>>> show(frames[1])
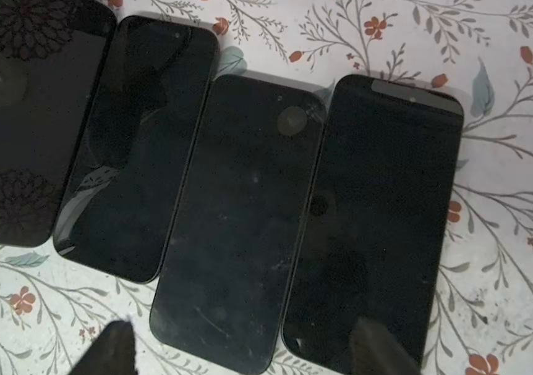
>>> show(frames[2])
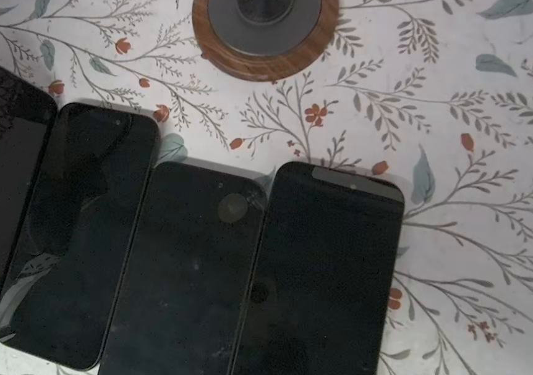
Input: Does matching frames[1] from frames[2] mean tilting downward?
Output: yes
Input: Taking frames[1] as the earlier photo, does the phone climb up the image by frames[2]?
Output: no
